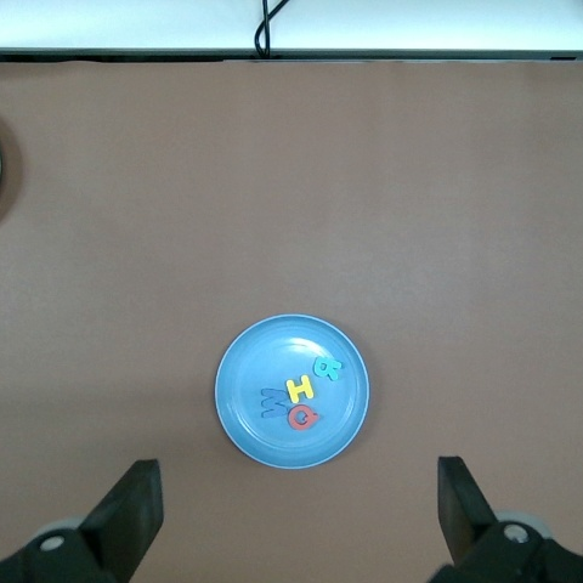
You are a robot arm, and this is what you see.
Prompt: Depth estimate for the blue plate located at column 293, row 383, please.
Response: 62.0 cm

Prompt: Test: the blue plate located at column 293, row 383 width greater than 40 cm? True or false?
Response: false

